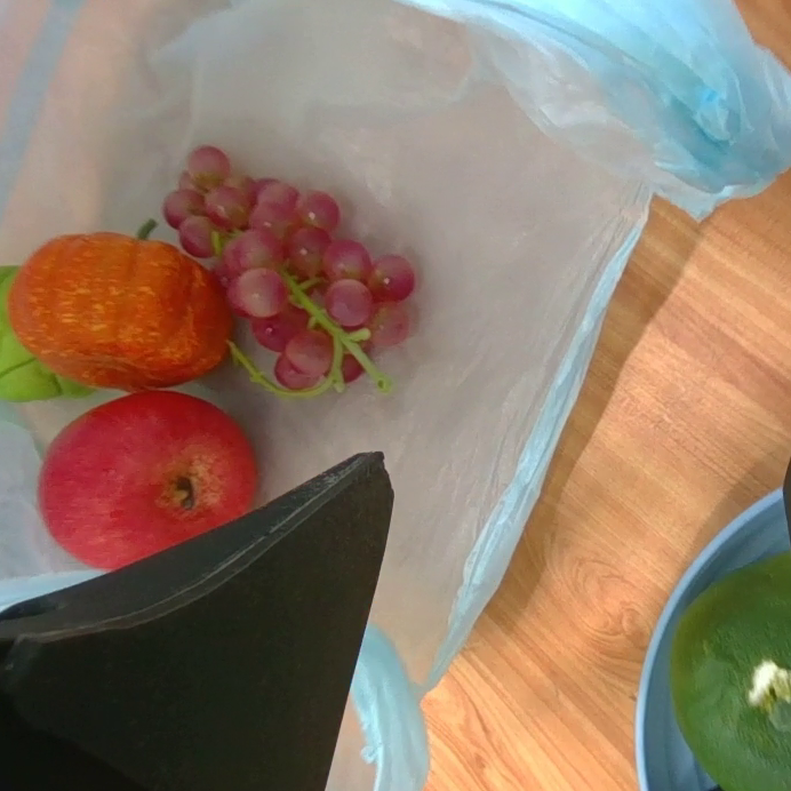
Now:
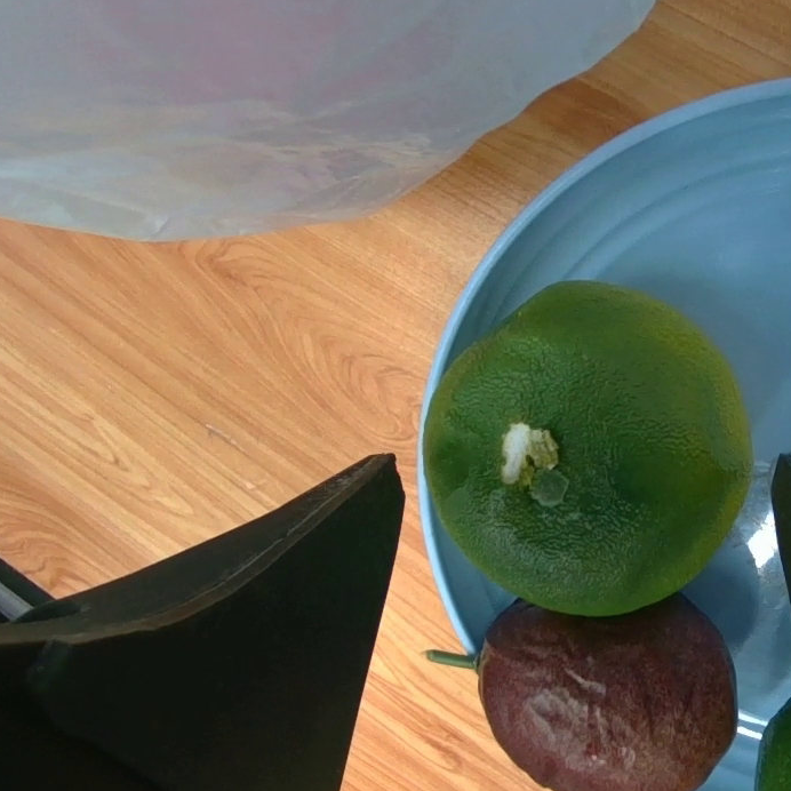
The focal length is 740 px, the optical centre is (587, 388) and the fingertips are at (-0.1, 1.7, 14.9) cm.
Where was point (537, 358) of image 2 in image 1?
[787, 615]
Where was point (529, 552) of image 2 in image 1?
[757, 761]
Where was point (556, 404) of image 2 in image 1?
out of view
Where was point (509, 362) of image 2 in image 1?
[765, 614]
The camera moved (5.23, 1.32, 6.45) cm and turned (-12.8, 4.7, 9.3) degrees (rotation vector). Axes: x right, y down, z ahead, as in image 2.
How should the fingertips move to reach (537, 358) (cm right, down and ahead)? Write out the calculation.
In image 1: (787, 615)
Lens distortion: small
With the camera's turn undone = (787, 615) rotated by (12.8, -4.7, -9.3) degrees = (736, 413)
Disparity in x = 736 - 537 = 199 px
Pixels from centre = 736 - 587 = 149 px
Depth = (focal length · move right - pixels from centre · move ahead) / disparity = (740 · 5.23 - 149 · 6.45) / 199 = (3870.2 - 961.05) / 199 = 2909.15 / 199 = 14.6 cm
Right of the camera = (x - centre x) · depth / focal length = (537 - 587) · 14.6 / 740 = -1.0 cm
Down from the camera = (y - centre y) · depth / focal length = (358 - 388) · 14.6 / 740 = -0.6 cm
From the fingertips = (right, down, depth) - fingertips = (-1.0, -0.6, 14.6) - (-0.1, 1.7, 14.9) = (-0.9, -2.3, -0.3) cm
Between the fingers? no
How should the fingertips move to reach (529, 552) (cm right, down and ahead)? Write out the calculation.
In image 1: (757, 761)
Lens distortion: small
With the camera's turn undone = (757, 761) rotated by (12.8, -4.7, -9.3) degrees = (724, 544)
Disparity in x = 724 - 529 = 195 px
Pixels from centre = 724 - 587 = 137 px
Depth = (focal length · move right - pixels from centre · move ahead) / disparity = (740 · 5.23 - 137 · 6.45) / 195 = (3870.2 - 883.65) / 195 = 2986.55 / 195 = 15.3 cm
Right of the camera = (x - centre x) · depth / focal length = (529 - 587) · 15.3 / 740 = -1.2 cm
Down from the camera = (y - centre y) · depth / focal length = (552 - 388) · 15.3 / 740 = 3.4 cm
From the fingertips = (right, down, depth) - fingertips = (-1.2, 3.4, 15.3) - (-0.1, 1.7, 14.9) = (-1.1, 1.7, 0.4) cm
Between the fingers? maybe
